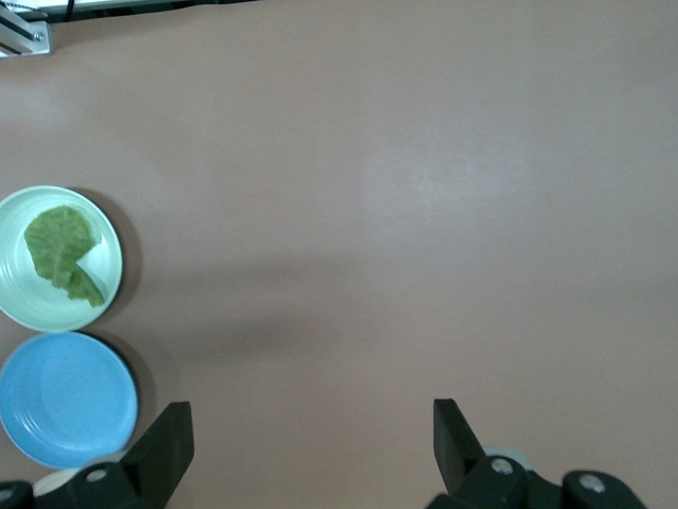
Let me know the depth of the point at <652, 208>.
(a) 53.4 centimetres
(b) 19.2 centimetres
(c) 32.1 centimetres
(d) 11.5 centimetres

(a) 53.4 centimetres

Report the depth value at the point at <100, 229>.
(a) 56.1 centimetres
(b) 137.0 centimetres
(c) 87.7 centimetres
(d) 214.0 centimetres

(a) 56.1 centimetres

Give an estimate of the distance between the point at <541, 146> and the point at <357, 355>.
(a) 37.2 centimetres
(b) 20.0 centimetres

(a) 37.2 centimetres

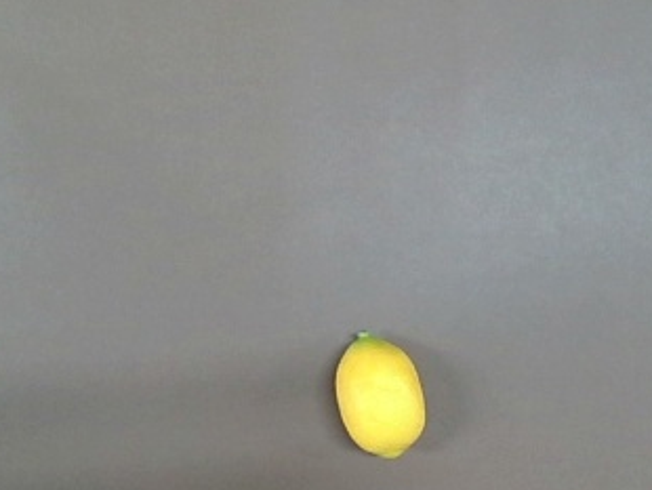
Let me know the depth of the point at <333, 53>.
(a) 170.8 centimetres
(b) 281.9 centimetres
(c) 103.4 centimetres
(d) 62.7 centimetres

(d) 62.7 centimetres

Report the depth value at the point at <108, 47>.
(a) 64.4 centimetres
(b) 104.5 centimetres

(a) 64.4 centimetres

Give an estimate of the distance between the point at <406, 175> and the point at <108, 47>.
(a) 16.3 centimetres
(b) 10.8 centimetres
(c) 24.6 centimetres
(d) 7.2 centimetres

(c) 24.6 centimetres

